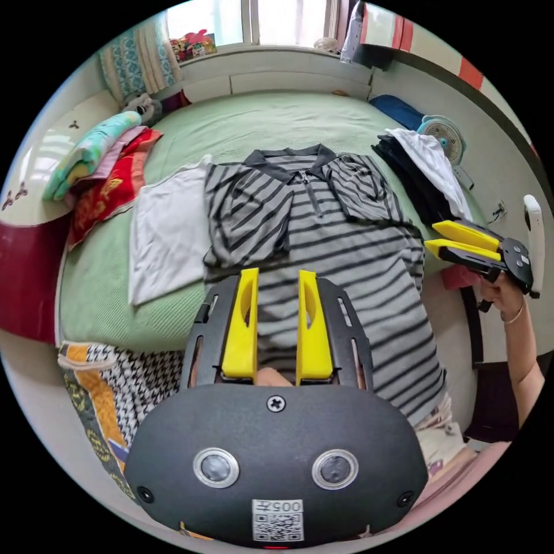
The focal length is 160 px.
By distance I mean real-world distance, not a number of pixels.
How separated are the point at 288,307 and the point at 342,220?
0.262 meters

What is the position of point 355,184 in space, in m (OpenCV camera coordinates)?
(0.233, -0.294, 0.413)

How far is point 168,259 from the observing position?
0.347m

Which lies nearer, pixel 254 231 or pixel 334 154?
pixel 254 231

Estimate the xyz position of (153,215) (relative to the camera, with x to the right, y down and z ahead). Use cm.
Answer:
(-37.4, -19.6, 37.3)

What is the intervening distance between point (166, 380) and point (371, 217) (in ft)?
2.706

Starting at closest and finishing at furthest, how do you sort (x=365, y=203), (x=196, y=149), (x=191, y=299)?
1. (x=191, y=299)
2. (x=365, y=203)
3. (x=196, y=149)

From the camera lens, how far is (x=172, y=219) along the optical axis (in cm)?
36.8

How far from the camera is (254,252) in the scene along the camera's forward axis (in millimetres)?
357

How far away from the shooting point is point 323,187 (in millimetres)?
416

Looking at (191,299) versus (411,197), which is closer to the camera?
(191,299)

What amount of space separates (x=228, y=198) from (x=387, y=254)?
42.9cm

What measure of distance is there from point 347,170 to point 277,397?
0.607m

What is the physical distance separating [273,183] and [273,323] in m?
0.362

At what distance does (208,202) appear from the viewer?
350 millimetres

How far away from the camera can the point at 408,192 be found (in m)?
0.409

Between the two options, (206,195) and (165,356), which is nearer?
(206,195)

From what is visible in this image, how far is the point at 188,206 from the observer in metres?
0.376

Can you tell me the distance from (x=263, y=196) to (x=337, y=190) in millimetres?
209

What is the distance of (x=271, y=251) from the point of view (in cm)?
36.2

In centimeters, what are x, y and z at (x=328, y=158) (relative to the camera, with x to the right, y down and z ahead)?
(16.5, -41.6, 44.3)

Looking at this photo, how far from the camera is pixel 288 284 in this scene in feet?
1.142

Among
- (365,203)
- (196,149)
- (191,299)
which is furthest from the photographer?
(196,149)
